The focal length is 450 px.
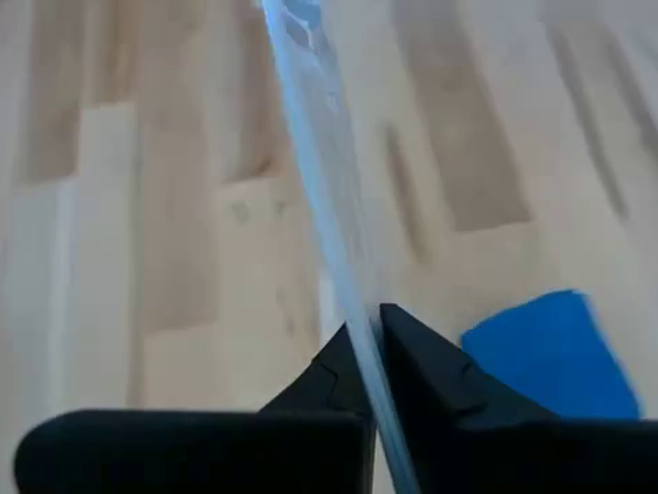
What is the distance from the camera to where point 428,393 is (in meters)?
0.063

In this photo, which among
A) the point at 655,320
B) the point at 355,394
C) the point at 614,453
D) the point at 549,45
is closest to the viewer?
the point at 614,453

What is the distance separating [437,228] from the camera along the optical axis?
247 mm

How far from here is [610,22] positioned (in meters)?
0.291

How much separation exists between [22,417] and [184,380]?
0.282ft

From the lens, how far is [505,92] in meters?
0.277

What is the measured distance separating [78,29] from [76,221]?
0.530 feet

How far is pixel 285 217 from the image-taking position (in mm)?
256

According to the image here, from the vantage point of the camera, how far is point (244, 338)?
0.759 feet

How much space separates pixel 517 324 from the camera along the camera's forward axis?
179mm

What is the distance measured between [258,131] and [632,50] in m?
0.242

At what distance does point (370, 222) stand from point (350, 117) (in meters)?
0.073

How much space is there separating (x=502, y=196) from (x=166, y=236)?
194 mm

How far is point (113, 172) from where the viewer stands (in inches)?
10.87

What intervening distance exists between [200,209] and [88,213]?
0.070 metres

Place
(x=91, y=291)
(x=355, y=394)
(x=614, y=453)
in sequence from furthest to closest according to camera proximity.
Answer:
(x=91, y=291)
(x=355, y=394)
(x=614, y=453)

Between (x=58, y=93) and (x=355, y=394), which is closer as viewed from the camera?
(x=355, y=394)

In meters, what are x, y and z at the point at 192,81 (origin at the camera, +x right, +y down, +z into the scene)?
(-0.092, -0.112, 0.299)

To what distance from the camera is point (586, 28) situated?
29.0cm

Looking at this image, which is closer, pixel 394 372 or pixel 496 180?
pixel 394 372

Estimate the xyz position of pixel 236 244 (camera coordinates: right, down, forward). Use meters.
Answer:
(-0.053, -0.001, 0.252)

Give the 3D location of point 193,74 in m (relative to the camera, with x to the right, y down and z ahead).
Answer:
(-0.092, -0.117, 0.301)
